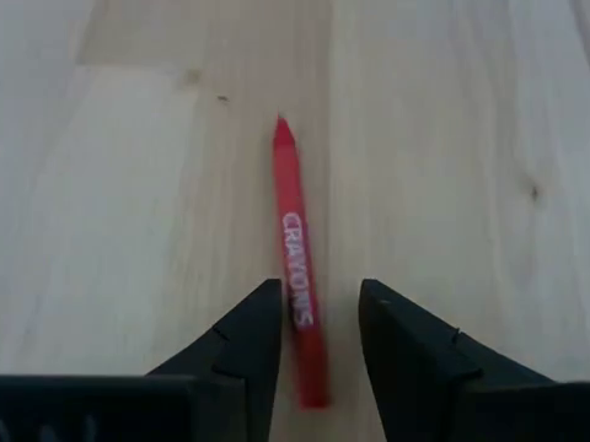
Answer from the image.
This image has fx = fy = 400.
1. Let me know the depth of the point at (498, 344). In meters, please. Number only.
0.111
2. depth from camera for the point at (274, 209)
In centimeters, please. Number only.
12.5
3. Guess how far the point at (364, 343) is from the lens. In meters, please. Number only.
0.092
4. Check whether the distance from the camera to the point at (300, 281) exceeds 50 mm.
yes
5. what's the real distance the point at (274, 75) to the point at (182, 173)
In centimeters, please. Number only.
5.0
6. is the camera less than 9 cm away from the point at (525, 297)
no
